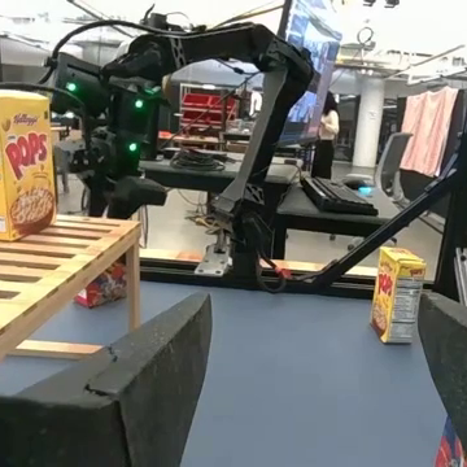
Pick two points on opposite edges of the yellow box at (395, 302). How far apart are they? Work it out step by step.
Actual size: about 13.0 cm
Endpoints: (390, 342), (404, 250)
Size in pixels = sqrt((404 - 390)^2 + (342 - 250)^2) = 93 px
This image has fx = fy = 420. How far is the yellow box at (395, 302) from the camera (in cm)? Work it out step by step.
Distance = focal length * actual size / size in pixels = 420 * 13.0 / 93 = 58.7 cm
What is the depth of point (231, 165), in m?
1.216
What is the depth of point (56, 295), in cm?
28.1
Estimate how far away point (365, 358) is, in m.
0.547
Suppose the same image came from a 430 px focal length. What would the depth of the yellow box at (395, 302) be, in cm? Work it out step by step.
Distance = focal length * actual size / size in pixels = 430 * 13.0 / 93 = 60.1 cm
